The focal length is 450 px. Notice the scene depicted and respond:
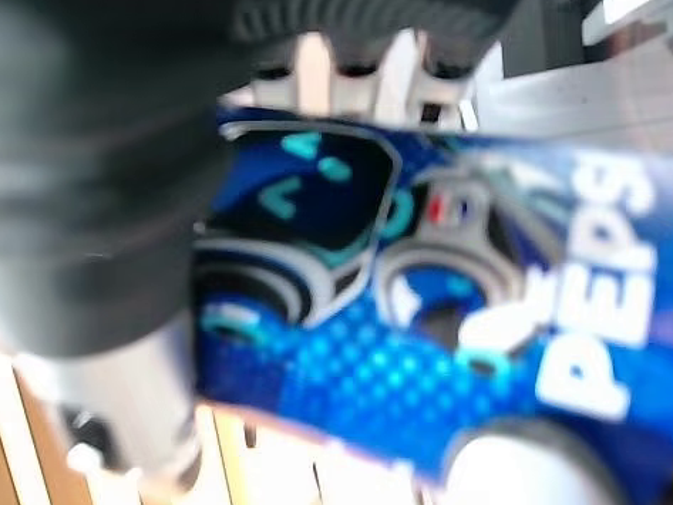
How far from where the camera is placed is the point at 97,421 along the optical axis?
0.078 m

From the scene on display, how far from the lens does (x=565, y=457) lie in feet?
0.227

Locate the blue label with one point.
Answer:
(450, 307)

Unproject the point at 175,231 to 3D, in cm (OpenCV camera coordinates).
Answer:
(-2.4, -0.3, 6.4)

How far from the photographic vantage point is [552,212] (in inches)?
3.61

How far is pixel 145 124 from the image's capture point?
5.2cm

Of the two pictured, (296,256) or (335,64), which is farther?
(335,64)

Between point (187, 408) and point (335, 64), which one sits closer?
point (187, 408)

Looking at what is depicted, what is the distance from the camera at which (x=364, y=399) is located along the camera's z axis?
8.7cm

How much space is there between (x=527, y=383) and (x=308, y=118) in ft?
0.234

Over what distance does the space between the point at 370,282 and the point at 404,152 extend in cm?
3.0

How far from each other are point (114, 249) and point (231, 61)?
0.029m

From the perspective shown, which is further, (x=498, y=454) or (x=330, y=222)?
(x=330, y=222)

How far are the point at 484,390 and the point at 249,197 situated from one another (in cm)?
6.1

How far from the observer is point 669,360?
0.251 ft

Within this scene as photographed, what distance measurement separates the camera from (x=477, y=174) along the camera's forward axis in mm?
99

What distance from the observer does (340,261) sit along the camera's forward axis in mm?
93

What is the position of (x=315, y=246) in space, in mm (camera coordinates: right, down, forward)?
(-5, -1, 94)
